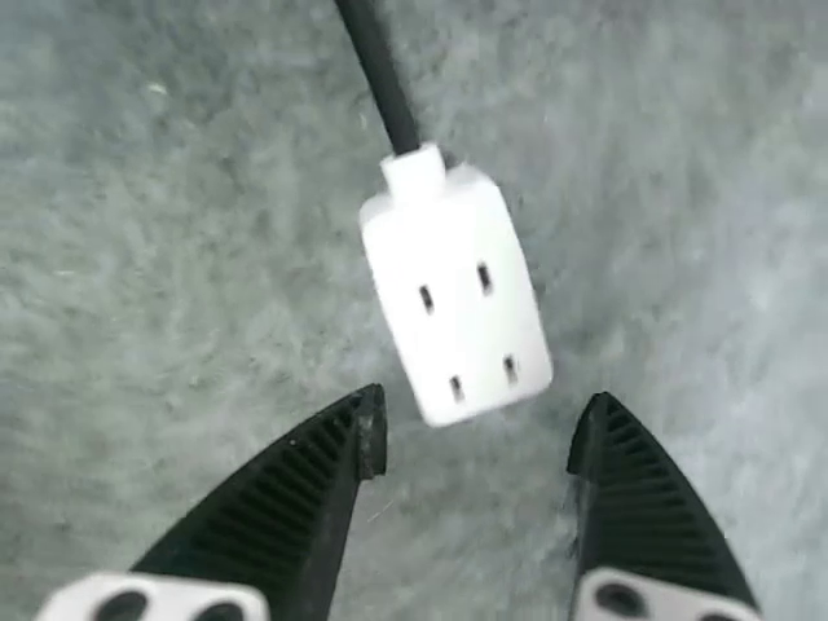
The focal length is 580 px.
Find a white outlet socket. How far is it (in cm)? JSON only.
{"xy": [453, 304], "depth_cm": 11.7}
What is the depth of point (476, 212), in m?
0.112
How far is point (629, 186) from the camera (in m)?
0.134
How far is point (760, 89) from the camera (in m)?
0.130
